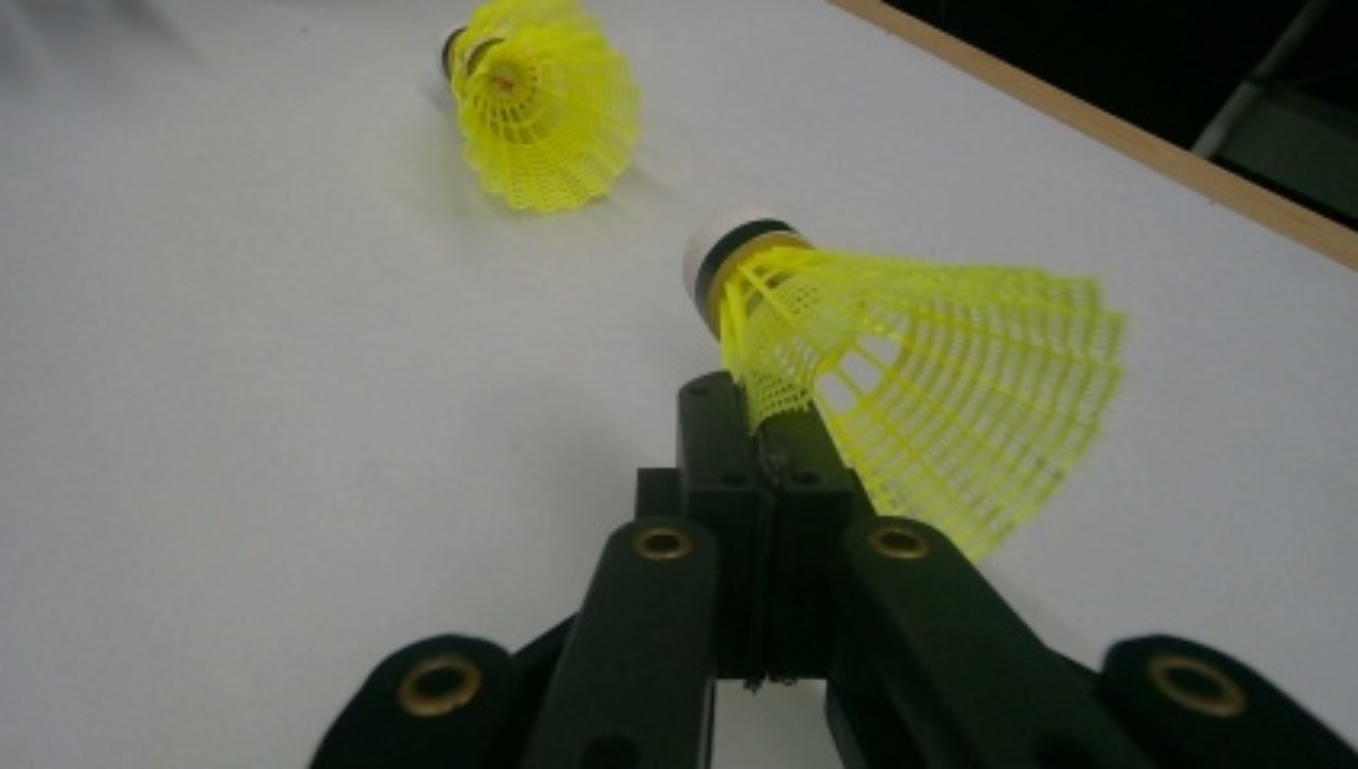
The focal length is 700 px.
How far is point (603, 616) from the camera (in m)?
0.06
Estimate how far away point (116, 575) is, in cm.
14.8
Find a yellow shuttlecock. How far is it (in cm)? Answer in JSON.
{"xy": [539, 78], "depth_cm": 26.2}
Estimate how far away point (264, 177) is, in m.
0.24
